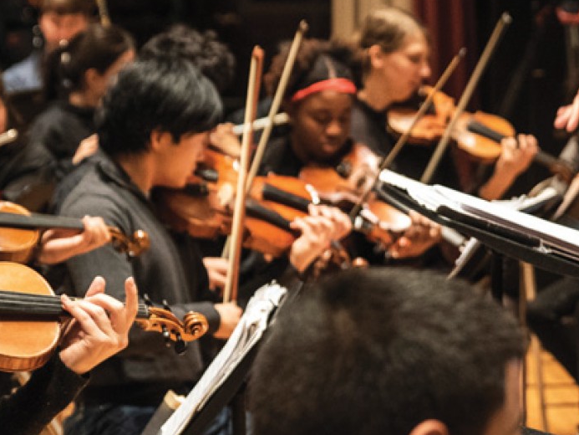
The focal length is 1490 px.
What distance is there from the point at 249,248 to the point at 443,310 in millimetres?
2675

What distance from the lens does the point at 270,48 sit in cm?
800

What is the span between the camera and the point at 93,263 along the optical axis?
2962mm

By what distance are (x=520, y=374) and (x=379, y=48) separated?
3.29 meters

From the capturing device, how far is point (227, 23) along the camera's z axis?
813 cm

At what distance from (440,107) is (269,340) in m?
3.60

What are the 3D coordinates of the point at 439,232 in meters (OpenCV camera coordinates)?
(0.40, 0.04, 3.98)

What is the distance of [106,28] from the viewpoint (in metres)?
4.45

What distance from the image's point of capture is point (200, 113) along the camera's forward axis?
10.5 ft

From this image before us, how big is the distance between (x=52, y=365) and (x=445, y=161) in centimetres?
280

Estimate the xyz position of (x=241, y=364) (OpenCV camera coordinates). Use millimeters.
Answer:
(-68, 205, 2087)

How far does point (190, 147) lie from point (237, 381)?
1.24 m

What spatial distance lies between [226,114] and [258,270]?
1114 millimetres

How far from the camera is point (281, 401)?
1121 mm

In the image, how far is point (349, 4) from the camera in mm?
6015

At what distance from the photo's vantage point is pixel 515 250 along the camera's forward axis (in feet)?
7.03

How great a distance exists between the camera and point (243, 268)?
3.80m

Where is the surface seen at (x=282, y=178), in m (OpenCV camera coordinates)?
(-0.02, -0.11, 4.09)
